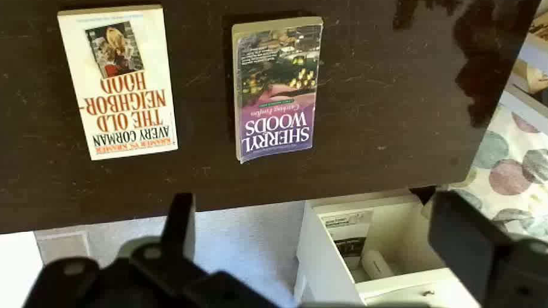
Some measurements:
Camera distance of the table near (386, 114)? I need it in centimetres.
63.7 cm
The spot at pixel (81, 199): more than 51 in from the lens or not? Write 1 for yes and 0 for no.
0
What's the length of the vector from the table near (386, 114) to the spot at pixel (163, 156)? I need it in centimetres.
31.5 cm
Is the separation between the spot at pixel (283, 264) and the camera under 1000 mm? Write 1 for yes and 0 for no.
0
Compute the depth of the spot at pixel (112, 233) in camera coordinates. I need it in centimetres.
158.7 cm
